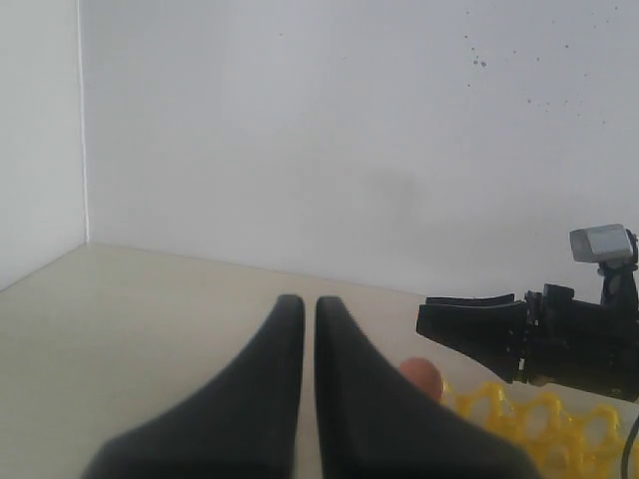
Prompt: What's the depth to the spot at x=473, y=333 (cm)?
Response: roughly 34.3 centimetres

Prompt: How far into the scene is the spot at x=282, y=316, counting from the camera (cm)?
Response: roughly 10.1 centimetres

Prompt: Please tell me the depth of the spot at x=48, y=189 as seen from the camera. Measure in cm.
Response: roughly 63.6 centimetres

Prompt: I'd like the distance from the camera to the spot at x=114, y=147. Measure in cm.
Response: roughly 68.6 centimetres

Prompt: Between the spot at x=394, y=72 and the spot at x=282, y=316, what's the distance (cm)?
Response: roughly 55.7 centimetres

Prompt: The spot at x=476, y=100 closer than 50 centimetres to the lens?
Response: nope

